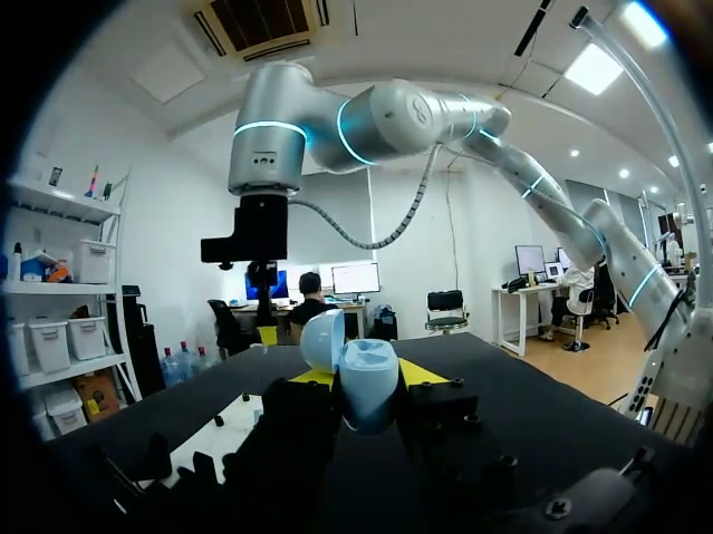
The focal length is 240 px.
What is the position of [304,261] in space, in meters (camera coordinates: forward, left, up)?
(3.010, 0.682, 0.074)

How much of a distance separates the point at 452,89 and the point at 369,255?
6.968 feet

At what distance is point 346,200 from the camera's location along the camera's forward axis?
9.962ft

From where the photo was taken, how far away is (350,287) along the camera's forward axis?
266.2 cm

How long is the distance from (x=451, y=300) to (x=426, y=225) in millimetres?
1304

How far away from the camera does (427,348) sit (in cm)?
54.3

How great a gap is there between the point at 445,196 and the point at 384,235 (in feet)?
3.33

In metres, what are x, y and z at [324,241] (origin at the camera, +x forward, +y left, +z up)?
(3.009, 0.418, 0.331)

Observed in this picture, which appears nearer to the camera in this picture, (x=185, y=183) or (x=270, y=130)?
(x=270, y=130)

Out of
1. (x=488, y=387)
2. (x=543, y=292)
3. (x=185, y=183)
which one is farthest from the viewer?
(x=543, y=292)

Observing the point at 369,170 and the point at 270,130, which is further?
the point at 369,170

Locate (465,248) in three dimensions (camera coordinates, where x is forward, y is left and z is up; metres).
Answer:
(2.806, -1.410, 0.252)

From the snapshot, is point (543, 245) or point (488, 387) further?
point (543, 245)

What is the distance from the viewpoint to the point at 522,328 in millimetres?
1868

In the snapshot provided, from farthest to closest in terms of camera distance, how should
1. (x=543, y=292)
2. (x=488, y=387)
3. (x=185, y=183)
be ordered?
(x=543, y=292) → (x=185, y=183) → (x=488, y=387)

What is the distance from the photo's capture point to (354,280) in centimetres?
266.9

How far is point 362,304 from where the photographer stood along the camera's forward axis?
7.731ft

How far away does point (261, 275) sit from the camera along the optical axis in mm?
254

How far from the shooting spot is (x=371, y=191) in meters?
3.03

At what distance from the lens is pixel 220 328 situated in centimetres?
201.1

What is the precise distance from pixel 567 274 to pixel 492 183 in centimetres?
154.5

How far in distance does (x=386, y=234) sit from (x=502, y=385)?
272.7cm

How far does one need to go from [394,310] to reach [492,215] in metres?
1.73
